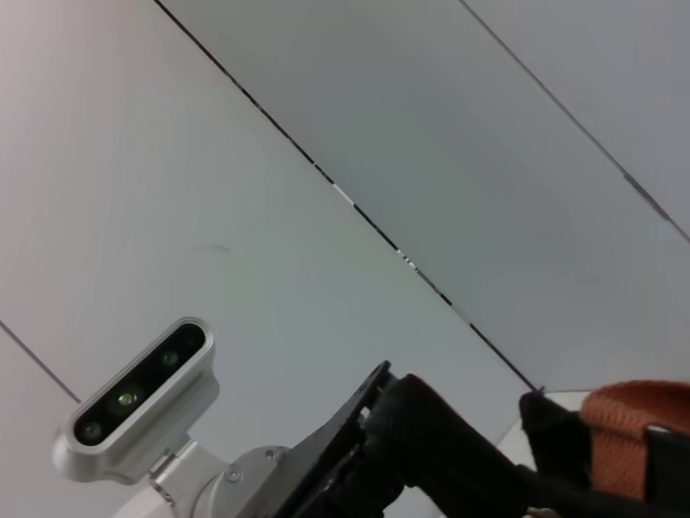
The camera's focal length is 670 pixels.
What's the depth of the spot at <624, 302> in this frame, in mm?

652

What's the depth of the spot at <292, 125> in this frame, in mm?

926

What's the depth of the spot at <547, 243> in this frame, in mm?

688

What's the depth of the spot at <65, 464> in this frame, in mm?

307

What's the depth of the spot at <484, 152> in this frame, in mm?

667

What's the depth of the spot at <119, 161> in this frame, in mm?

876

